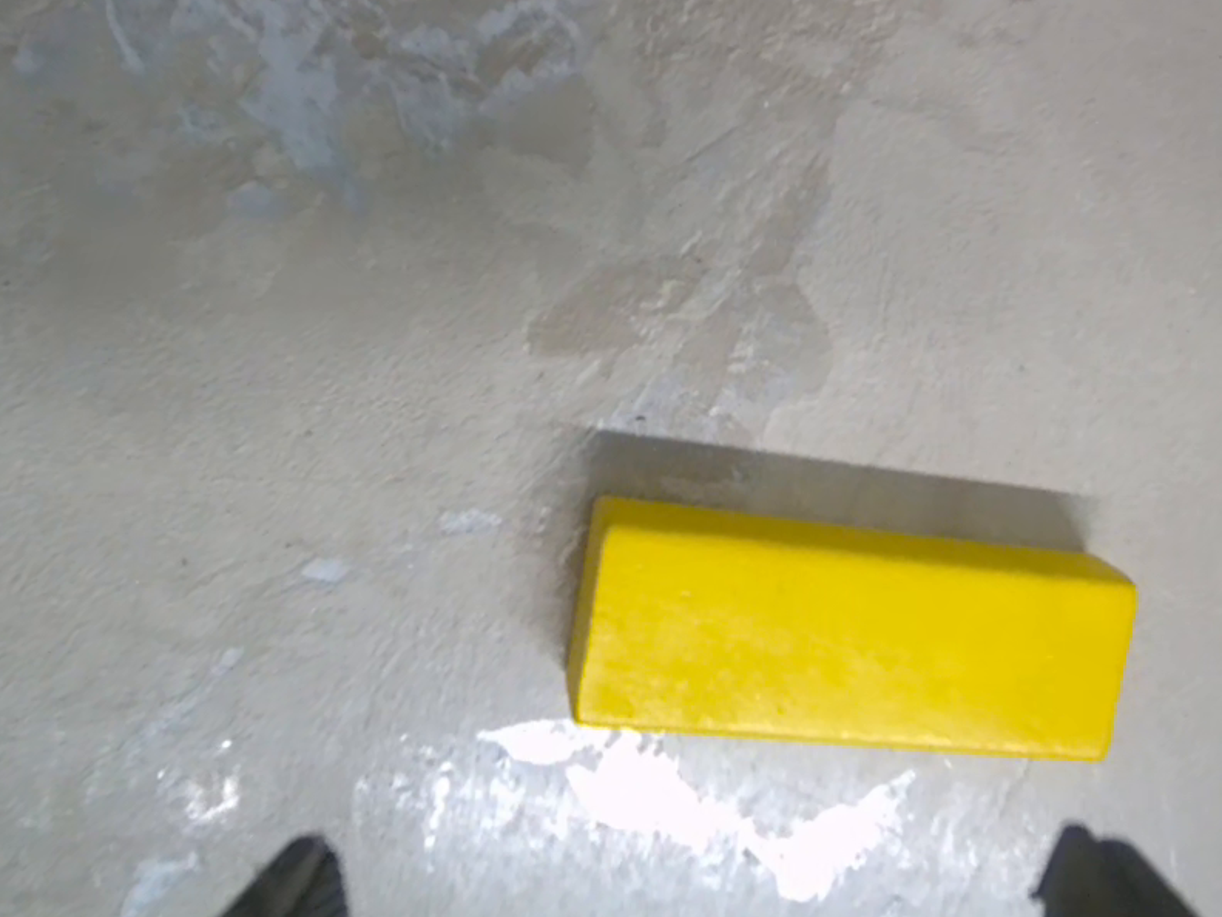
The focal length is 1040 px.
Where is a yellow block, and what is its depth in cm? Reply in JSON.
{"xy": [793, 630], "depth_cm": 16.2}
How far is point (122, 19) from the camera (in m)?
0.15
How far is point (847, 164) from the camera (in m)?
0.17
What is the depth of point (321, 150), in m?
0.15
